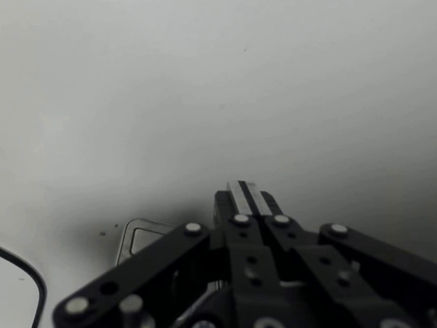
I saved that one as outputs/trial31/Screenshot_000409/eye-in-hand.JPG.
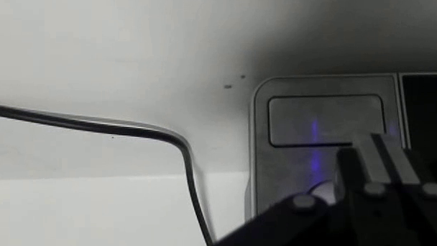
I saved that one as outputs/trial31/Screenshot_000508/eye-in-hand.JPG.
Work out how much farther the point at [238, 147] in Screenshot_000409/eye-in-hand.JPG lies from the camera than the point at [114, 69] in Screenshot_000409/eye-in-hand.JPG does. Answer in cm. 4 cm
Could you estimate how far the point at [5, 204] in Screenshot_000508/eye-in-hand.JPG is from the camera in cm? 58 cm
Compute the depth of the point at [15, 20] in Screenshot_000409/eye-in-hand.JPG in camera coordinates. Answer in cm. 19 cm
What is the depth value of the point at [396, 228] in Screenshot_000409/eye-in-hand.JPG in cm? 31 cm
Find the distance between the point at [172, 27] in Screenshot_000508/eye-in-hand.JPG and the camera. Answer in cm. 24 cm
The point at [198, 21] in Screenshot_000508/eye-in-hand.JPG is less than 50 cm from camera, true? yes
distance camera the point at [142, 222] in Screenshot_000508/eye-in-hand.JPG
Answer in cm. 56 cm
